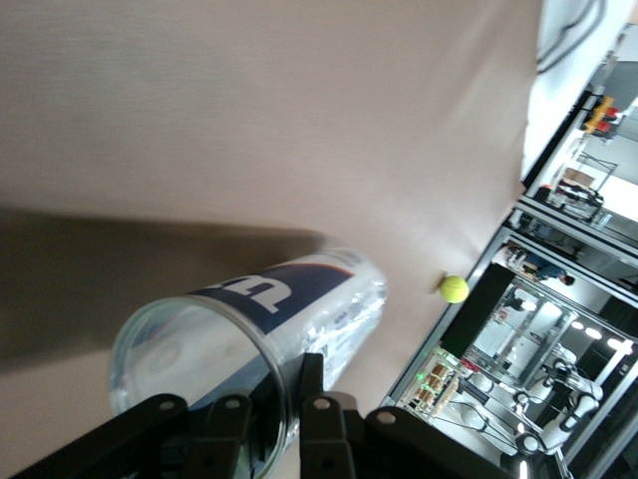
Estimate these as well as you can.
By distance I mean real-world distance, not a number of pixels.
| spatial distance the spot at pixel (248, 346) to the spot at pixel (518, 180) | 42.9 inches |
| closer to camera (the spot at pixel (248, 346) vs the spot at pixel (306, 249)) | the spot at pixel (248, 346) |
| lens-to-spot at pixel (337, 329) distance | 7.1 inches |
